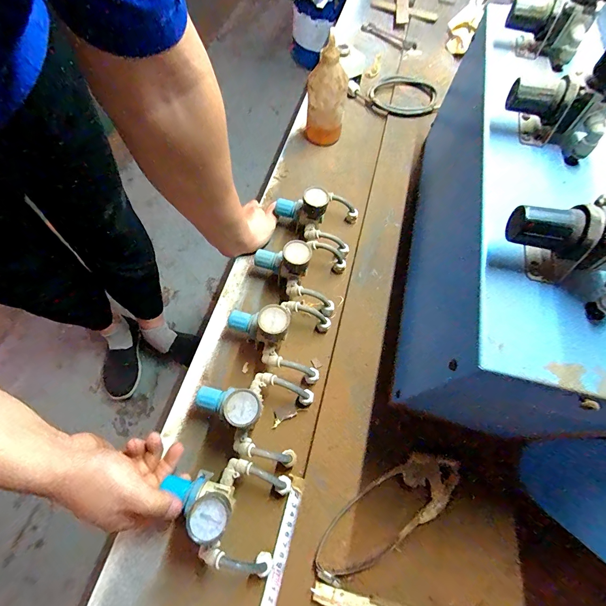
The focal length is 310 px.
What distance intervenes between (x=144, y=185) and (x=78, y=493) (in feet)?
3.820

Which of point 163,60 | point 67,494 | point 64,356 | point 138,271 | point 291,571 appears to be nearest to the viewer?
point 163,60

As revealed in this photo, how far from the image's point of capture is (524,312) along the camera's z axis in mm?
239

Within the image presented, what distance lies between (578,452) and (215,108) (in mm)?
481

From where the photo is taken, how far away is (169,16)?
0.215 meters

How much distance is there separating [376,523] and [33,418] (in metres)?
0.378

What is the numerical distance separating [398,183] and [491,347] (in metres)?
0.458

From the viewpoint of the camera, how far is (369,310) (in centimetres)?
47.7

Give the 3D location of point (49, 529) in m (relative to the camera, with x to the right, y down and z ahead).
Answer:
(-0.651, 0.582, 0.796)

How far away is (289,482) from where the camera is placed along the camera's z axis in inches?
14.83

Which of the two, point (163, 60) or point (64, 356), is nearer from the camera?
point (163, 60)

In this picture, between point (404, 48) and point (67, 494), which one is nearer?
point (67, 494)

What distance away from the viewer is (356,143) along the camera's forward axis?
0.655 metres

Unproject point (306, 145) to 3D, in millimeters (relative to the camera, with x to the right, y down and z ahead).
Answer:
(8, -329, 648)

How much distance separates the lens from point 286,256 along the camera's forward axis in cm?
43.7

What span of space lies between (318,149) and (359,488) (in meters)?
0.611

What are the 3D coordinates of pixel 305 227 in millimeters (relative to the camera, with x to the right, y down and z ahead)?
(5, -124, 511)

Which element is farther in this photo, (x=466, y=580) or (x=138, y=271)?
(x=138, y=271)

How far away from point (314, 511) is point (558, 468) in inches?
10.43

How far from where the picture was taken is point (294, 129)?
0.658m

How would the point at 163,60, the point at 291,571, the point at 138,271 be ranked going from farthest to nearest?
the point at 138,271 > the point at 291,571 > the point at 163,60

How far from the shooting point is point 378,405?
42.6 cm

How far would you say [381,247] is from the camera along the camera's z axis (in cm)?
53.4
